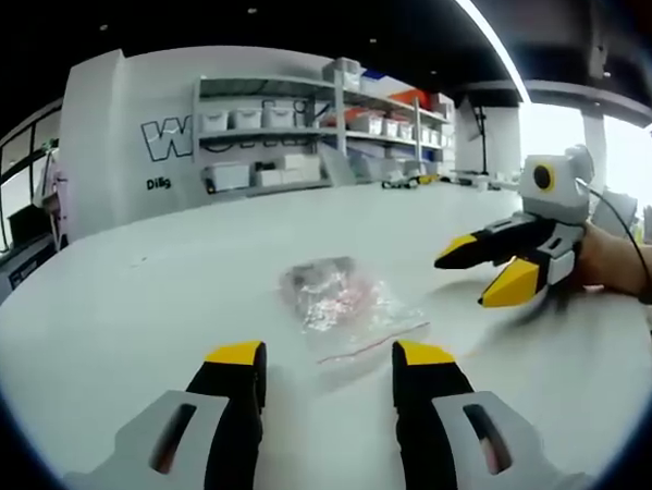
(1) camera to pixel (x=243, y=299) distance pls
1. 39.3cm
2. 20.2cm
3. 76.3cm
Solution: 2
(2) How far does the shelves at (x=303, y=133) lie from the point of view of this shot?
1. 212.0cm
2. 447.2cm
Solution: 1
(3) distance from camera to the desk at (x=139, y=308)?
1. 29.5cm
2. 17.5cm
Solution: 2
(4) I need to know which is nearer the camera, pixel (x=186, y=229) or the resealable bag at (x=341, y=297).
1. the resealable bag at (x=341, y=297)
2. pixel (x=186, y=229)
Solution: 1
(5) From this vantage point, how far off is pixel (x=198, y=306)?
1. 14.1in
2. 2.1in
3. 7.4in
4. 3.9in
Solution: 3
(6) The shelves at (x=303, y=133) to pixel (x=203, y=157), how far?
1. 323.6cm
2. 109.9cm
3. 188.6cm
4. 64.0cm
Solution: 2
